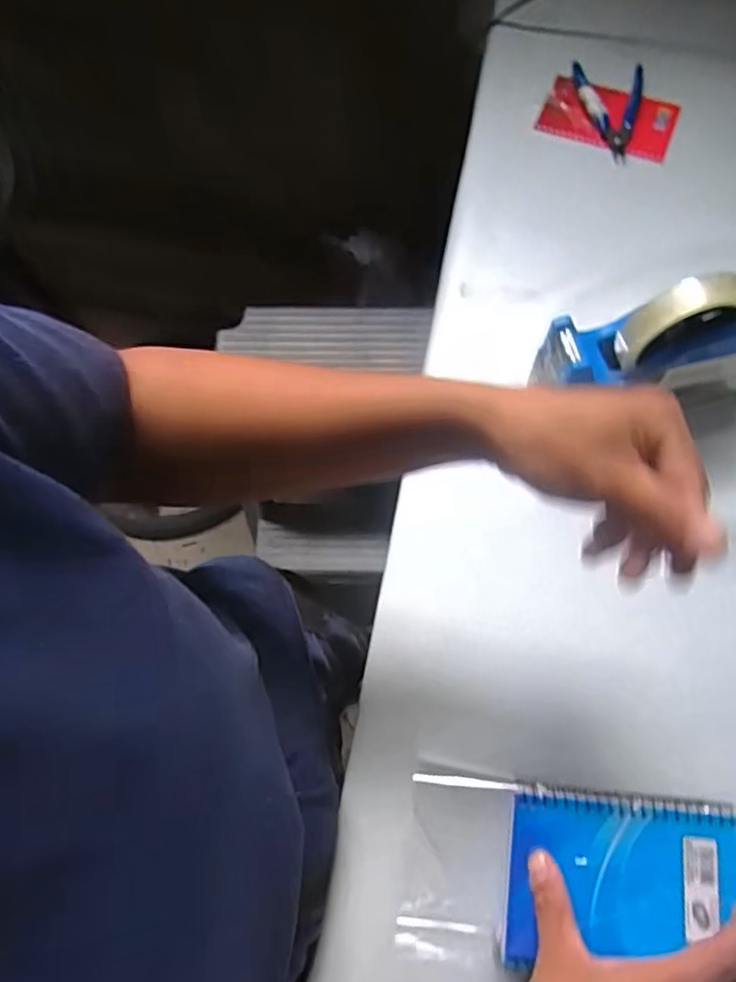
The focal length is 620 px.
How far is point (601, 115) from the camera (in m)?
0.605
